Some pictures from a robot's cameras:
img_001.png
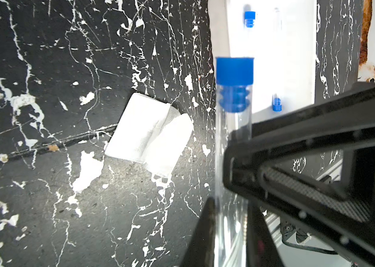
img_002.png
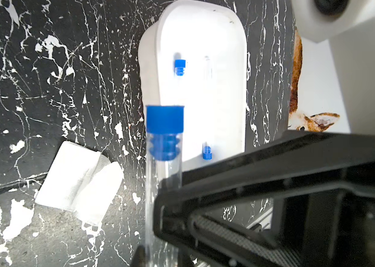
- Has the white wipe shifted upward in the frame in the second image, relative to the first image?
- No
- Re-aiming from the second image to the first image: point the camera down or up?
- Down
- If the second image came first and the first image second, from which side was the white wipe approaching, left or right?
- Left
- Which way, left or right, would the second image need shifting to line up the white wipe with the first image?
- Right
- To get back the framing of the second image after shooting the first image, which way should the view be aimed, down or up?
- Up
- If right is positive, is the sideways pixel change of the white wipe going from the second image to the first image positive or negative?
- Positive
